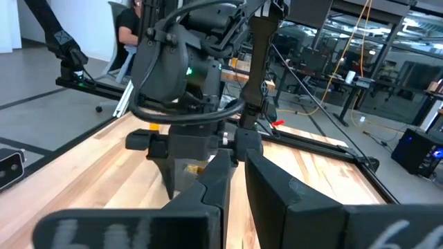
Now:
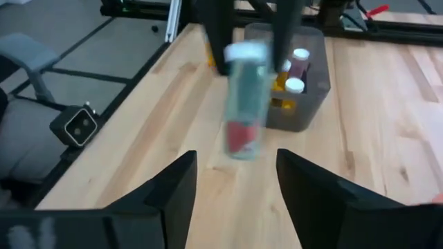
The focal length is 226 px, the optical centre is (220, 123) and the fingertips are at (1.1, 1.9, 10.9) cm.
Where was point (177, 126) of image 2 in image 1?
[109, 184]
